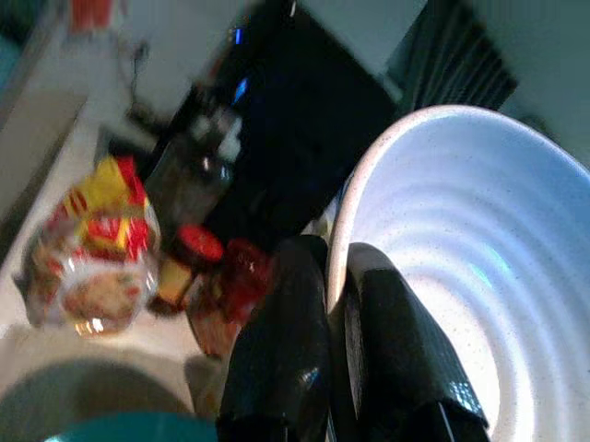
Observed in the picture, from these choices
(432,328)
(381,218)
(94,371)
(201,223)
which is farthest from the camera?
(201,223)

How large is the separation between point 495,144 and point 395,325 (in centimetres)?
11.2

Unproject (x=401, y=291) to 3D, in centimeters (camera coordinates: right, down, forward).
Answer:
(1.9, 1.3, 7.0)

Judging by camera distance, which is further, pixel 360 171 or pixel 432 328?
pixel 360 171

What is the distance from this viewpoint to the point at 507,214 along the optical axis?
16.2 centimetres

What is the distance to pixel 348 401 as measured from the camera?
0.067 m

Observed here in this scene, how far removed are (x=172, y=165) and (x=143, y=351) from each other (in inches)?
8.37

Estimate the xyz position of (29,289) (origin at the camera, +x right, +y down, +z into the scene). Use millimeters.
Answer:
(-244, 62, 339)

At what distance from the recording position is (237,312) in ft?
1.444

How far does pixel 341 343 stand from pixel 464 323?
0.108 m

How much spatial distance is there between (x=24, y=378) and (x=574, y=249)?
13.99 inches

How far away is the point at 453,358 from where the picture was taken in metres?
0.062

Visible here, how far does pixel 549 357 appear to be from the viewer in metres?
0.155

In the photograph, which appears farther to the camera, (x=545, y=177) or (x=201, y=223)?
(x=201, y=223)

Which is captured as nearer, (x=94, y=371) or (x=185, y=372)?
(x=94, y=371)

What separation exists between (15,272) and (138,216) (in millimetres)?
135

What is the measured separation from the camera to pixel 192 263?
1.451 ft

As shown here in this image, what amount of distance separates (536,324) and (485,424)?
12.6 centimetres

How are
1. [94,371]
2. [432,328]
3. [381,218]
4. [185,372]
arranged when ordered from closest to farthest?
[432,328]
[381,218]
[94,371]
[185,372]

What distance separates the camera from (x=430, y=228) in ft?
0.517

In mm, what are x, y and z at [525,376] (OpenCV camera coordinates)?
(94, 64, 155)

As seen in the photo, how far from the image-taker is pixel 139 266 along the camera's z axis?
0.372 m

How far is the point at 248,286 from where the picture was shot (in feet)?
1.438
